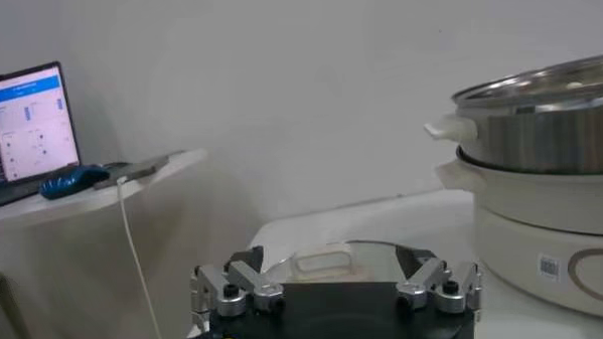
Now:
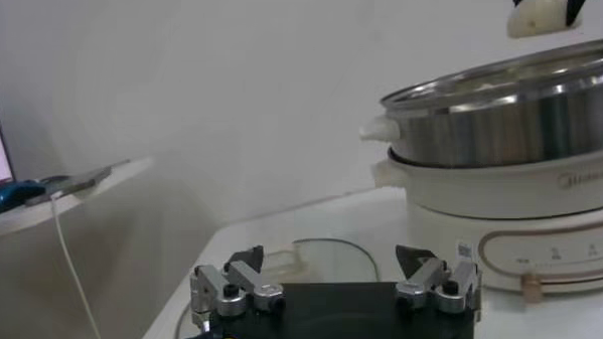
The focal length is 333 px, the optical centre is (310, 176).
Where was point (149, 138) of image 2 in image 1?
[204, 129]
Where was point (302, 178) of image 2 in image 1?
[353, 177]
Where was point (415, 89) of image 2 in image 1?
[491, 85]
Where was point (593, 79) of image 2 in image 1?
out of view
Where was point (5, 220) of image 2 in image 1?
[77, 201]
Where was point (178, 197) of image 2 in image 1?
[228, 189]
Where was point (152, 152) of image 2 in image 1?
[206, 143]
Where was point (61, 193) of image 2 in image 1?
[126, 178]
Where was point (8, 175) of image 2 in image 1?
[75, 159]
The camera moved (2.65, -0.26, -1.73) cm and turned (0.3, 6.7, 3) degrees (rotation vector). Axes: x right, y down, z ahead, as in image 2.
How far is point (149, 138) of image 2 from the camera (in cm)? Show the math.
In image 1: (204, 129)
Lens distortion: small
With the camera's turn undone = (204, 129) rotated by (-0.3, -6.7, -3) degrees = (157, 136)
Shift in x = 157 − 149 = 8 px, too small to triangulate
Estimated depth ≈ 76.6 cm
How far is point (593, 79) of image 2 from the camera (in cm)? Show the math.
In image 1: out of view, so can't triangulate
Estimated depth ≈ 25.8 cm
